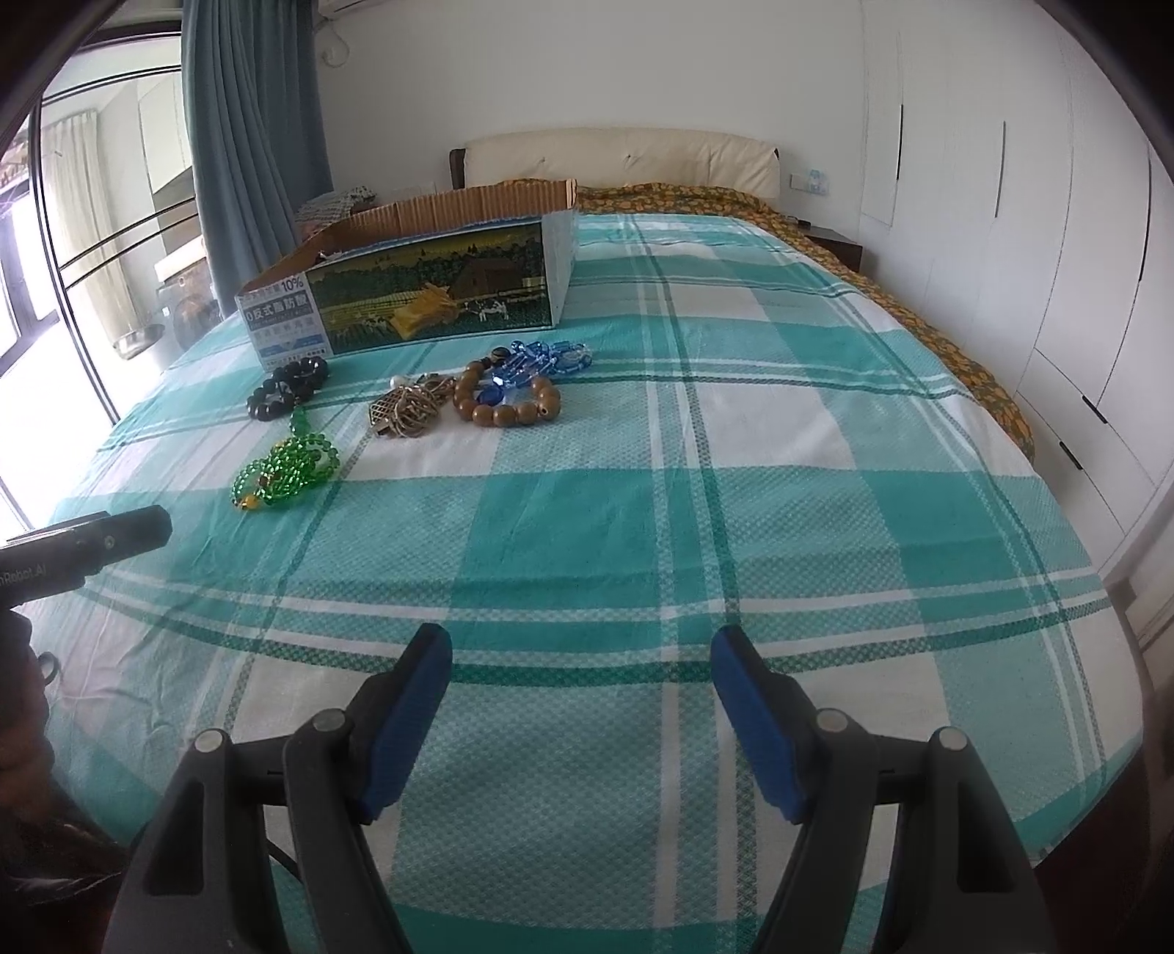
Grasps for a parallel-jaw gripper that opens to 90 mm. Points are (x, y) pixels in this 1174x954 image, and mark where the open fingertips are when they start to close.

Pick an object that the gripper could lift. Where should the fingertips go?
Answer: [[267, 452], [324, 495]]

